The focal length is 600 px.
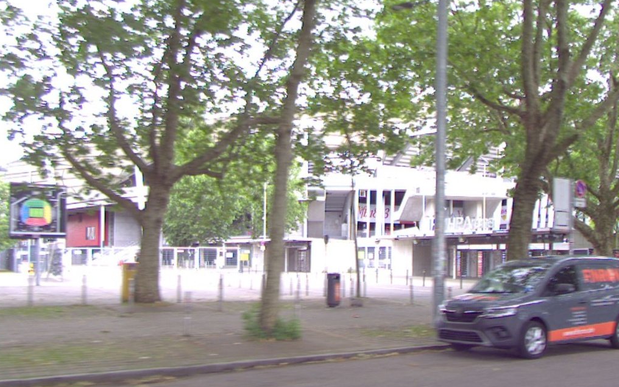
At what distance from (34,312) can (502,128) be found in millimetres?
22788

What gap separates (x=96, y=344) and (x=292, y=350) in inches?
139

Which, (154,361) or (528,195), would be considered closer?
(154,361)

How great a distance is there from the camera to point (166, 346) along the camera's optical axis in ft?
33.9

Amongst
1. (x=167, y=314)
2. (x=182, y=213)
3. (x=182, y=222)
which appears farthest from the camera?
(x=182, y=213)

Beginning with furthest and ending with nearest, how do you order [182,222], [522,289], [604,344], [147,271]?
[182,222] > [147,271] > [604,344] > [522,289]

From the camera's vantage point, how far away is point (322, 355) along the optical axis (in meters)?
10.1

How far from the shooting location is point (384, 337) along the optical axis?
39.0 feet

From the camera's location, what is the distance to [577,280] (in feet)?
37.1

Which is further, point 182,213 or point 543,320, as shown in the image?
point 182,213

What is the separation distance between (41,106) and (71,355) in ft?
43.8

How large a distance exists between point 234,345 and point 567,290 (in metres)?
6.19

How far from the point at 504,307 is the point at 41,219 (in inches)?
1103

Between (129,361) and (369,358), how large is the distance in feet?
12.9

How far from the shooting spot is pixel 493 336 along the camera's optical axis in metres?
9.93

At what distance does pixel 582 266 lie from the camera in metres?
11.5

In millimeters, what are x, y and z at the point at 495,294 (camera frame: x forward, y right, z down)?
(10261, 3201, 1674)

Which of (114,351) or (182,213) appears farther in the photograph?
(182,213)

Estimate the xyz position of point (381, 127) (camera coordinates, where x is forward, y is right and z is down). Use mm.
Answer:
(22670, 2671, -2310)

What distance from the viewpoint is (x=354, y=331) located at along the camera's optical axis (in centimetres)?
1268

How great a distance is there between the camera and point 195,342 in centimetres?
1078

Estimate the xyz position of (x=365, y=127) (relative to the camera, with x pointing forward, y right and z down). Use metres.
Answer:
(22.26, 2.06, -2.28)

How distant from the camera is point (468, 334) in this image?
10.3 metres
